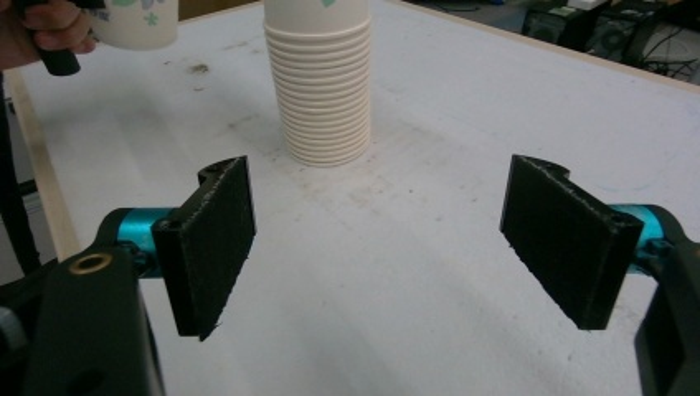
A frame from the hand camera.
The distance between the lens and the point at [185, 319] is 2.9 in.
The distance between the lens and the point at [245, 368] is 6.8 in.
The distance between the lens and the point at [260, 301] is 7.9 in.
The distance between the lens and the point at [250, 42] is 18.9 in.
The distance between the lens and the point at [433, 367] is 6.8 in.
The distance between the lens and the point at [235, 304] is 7.8 in.
